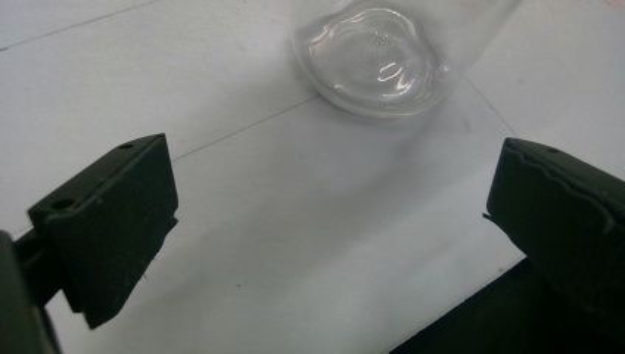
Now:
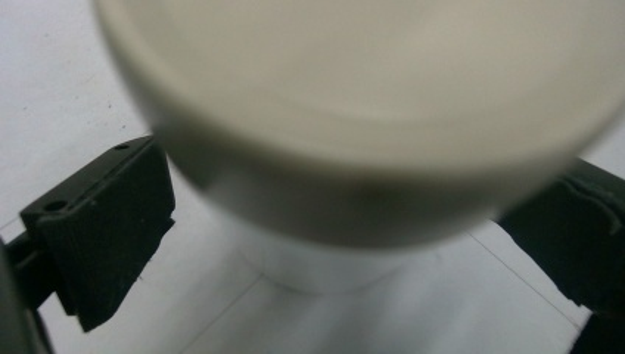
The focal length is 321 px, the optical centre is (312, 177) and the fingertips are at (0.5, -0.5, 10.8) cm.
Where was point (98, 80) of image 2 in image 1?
out of view
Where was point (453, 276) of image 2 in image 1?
[477, 144]
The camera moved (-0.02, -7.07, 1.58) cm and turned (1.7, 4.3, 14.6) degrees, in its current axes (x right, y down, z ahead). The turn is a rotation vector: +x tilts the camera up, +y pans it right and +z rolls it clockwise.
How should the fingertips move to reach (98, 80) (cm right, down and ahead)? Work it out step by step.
In image 1: out of view, so can't triangulate
Depth ≈ 17.5 cm
Right of the camera = (x - centre x) · depth / focal length = (98 - 312) · 17.5 / 321 = -11.7 cm
Down from the camera = (y - centre y) · depth / focal length = (80 - 177) · 17.5 / 321 = -5.3 cm
From the fingertips = (right, down, depth) - fingertips = (-11.7, -5.3, 17.5) - (0.5, -0.5, 10.8) = (-12.2, -4.8, 6.7) cm
Between the fingers? no
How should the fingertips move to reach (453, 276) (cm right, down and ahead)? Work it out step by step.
In image 1: (477, 144)
Lens distortion: small
Without the rotation = (477, 144) rotated by (-1.7, -4.3, -14.6) degrees = (435, 118)
Shift in y = 118 - 276 = -158 px
Pixels from centre = 118 - 177 = -59 px
Depth = (focal length · move down - pixels from centre · move ahead) / shift = (321 · (-7.07) - (-59) · 1.58) / (-158) = (-2269.47 - (-93.22)) / (-158) = -2176.25 / (-158) = 13.8 cm
Right of the camera = (x - centre x) · depth / focal length = (453 - 312) · 13.8 / 321 = 6.1 cm
Down from the camera = (y - centre y) · depth / focal length = (276 - 177) · 13.8 / 321 = 4.3 cm
From the fingertips = (right, down, depth) - fingertips = (6.1, 4.3, 13.8) - (0.5, -0.5, 10.8) = (5.6, 4.8, 3.0) cm
Between the fingers? no
